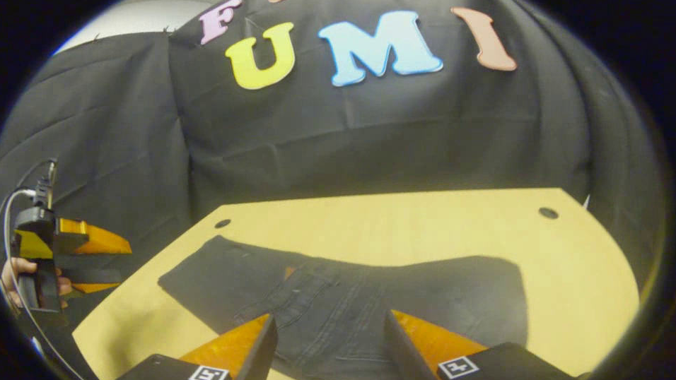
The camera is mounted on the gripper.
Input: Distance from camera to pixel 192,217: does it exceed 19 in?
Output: yes
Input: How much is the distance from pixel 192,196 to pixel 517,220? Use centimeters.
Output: Straight line: 132 cm.
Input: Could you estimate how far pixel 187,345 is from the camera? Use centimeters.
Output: I'd say 19 cm.
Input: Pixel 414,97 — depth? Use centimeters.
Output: It's roughly 55 cm from the lens.
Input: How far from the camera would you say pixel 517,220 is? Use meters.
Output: Pixel 517,220 sits about 0.40 m away.
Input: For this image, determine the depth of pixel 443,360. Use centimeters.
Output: 7 cm, roughly.
